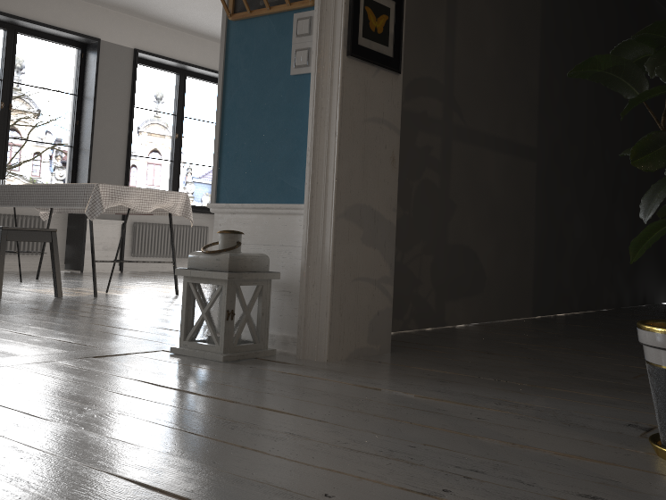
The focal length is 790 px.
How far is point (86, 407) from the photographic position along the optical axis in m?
2.09

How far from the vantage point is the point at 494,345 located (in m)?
3.76

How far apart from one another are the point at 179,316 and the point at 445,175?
1.69m

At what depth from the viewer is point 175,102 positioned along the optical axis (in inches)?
396

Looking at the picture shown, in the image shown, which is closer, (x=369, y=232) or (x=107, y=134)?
(x=369, y=232)

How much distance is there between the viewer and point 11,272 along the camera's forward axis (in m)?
8.20

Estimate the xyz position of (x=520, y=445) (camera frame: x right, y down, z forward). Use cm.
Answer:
(44, 45, 186)

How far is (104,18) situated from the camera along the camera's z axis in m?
8.92

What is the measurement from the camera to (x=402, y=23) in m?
3.29

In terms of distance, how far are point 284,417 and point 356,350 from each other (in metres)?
1.12

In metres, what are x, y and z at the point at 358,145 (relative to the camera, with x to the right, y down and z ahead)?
(0.10, -0.41, 3.12)

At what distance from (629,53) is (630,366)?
5.05 ft

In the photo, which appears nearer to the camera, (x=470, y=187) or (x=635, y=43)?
(x=635, y=43)

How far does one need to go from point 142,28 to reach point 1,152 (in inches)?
88.3

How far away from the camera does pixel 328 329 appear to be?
3020mm

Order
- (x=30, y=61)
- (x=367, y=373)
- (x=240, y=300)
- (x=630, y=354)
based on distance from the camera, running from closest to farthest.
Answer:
1. (x=367, y=373)
2. (x=240, y=300)
3. (x=630, y=354)
4. (x=30, y=61)

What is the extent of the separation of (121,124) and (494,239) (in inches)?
221

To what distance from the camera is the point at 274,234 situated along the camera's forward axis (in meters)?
3.24

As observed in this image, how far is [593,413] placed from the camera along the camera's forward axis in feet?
7.37

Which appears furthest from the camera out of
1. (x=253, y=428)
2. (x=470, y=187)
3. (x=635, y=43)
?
(x=470, y=187)

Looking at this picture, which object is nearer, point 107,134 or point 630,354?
point 630,354

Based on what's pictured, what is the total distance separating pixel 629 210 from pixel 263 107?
4760 millimetres

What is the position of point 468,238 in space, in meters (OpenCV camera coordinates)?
(0.81, -0.07, 4.72)
